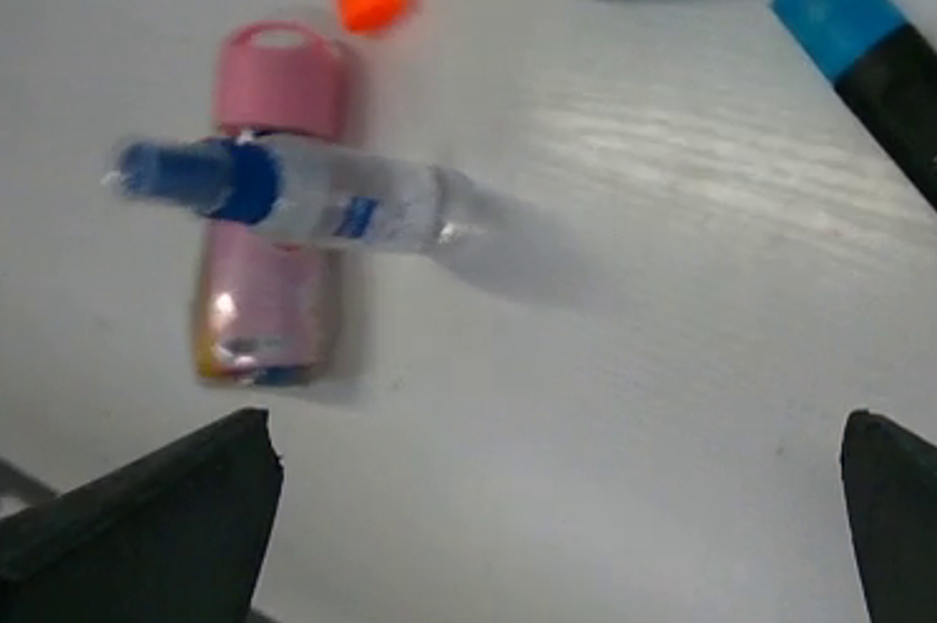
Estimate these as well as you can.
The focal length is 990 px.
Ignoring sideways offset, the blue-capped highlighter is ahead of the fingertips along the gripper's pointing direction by 12.9 cm.
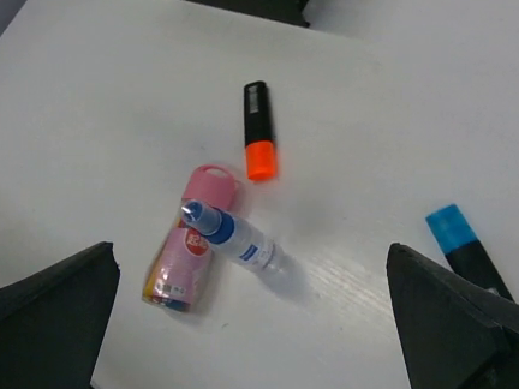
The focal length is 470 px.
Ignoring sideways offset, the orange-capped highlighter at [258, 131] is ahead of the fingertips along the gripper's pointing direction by 24.7 cm.
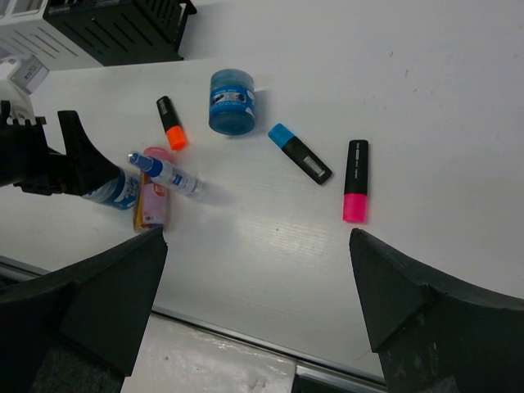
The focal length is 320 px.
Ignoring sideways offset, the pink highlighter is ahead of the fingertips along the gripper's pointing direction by 17.0 cm.
